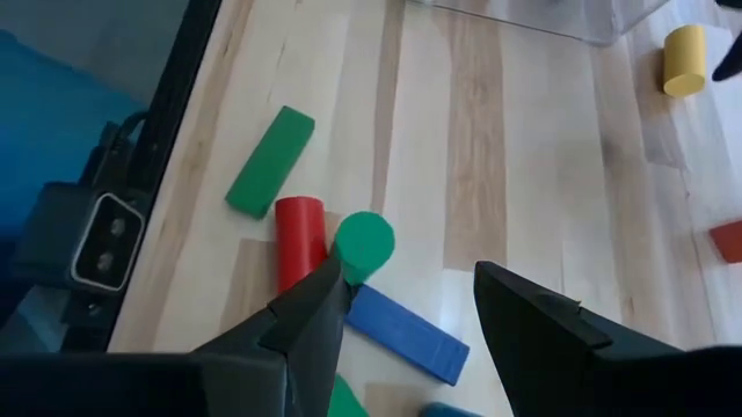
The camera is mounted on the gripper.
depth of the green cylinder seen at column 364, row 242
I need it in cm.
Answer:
18.4 cm
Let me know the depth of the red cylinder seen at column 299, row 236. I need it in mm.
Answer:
212 mm
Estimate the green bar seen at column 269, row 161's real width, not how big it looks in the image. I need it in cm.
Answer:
2.6 cm
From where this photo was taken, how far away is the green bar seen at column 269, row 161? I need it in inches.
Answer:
9.3 in
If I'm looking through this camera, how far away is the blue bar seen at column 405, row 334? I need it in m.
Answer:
0.217 m
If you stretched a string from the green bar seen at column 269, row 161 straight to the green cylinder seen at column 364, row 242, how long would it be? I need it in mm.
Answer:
93 mm
